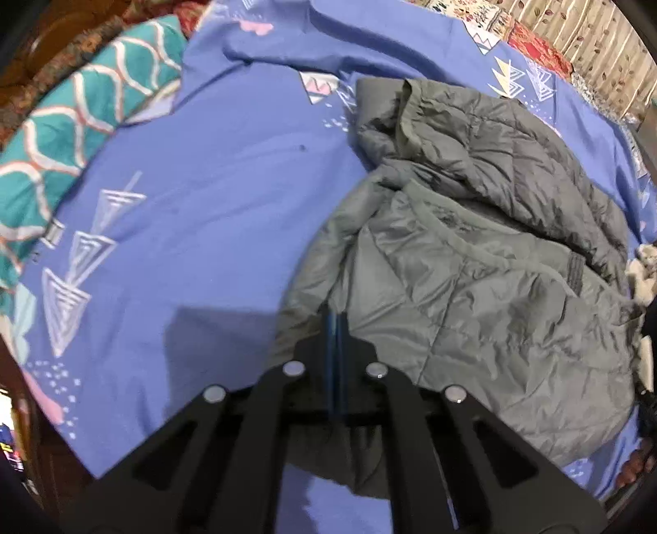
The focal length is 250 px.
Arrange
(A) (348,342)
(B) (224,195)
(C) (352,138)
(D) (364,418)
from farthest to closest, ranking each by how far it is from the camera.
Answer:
(C) (352,138), (B) (224,195), (A) (348,342), (D) (364,418)

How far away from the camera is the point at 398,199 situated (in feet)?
0.588

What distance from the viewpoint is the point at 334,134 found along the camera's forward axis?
25.6 centimetres

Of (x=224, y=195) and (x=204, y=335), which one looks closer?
(x=204, y=335)

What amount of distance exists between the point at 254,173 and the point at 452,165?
17.5 cm

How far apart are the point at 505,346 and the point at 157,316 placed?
10.09 inches

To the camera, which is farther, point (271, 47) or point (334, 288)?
point (271, 47)

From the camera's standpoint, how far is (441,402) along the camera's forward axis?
0.063 metres

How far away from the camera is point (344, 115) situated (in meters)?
0.276

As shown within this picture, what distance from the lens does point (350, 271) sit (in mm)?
149

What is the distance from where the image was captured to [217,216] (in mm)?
196

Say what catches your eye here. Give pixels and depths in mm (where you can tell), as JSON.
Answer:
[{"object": "teal wavy-print cloth pillow", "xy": [82, 123]}, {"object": "blue patterned cotton bedsheet", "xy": [214, 197], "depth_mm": 206}, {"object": "grey quilted puffer jacket", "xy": [472, 255], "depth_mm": 168}]

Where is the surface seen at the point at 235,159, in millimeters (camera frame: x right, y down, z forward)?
(-97, -103, 229)

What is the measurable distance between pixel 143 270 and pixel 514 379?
0.985 feet

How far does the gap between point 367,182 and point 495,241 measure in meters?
0.115

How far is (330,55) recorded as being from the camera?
0.982 ft

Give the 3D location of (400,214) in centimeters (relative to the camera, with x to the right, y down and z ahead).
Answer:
(5.0, -3.4, 17.8)

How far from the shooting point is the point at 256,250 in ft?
0.609
